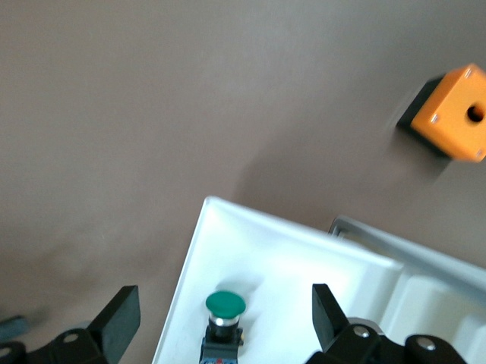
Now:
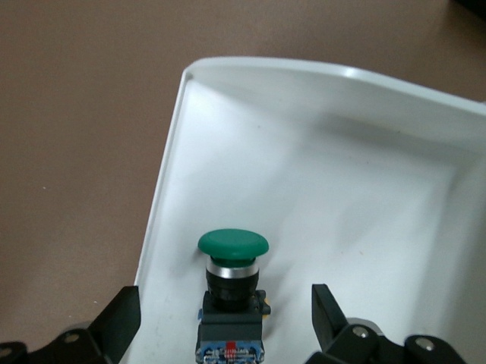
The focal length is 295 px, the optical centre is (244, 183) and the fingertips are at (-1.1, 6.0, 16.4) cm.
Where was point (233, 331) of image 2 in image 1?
[221, 353]
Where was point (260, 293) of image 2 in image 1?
[239, 330]
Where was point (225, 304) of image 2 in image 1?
[218, 338]
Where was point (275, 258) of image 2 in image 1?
[249, 311]
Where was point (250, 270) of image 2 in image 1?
[234, 320]
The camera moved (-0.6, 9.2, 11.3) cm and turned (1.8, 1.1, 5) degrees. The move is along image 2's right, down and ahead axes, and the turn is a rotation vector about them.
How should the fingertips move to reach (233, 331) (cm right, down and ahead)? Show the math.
In image 1: (221, 353)
Lens distortion: small, but the shift is too small to rely on once the turn is undone
Depth ≈ 15.0 cm
Right of the camera = (x − centre x) × depth / focal length = (233 − 244) × 15.0 / 295 = -0.6 cm
Down from the camera = (y − centre y) × depth / focal length = (331 − 183) × 15.0 / 295 = 7.5 cm
Offset = (right, down, depth) − fingertips = (-0.6, 7.5, 15.0) − (-1.1, 6.0, 16.4) = (0.5, 1.5, -1.4) cm
Would closing now pinch that exact spot? maybe
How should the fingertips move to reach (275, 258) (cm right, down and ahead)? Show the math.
In image 1: (249, 311)
Lens distortion: small
With the camera's turn undone = (249, 311) rotated by (-1.8, -1.1, -5) degrees = (255, 321)
Parallax in y = 321 − 258 = 63 px
Pixels from centre = 321 − 183 = 138 px
Depth = (focal length × move down − pixels from centre × move ahead) / parallax = (295 × 9.2 − 138 × 11.3) / 63 = (2714 − 1559.4) / 63 = 1154.6 / 63 = 18.3 cm
Right of the camera = (x − centre x) × depth / focal length = (275 − 244) × 18.3 / 295 = 1.9 cm
Down from the camera = (y − centre y) × depth / focal length = (258 − 183) × 18.3 / 295 = 4.7 cm
Offset = (right, down, depth) − fingertips = (1.9, 4.7, 18.3) − (-1.1, 6.0, 16.4) = (3.0, -1.3, 1.9) cm
Would closing now pinch that exact spot? no
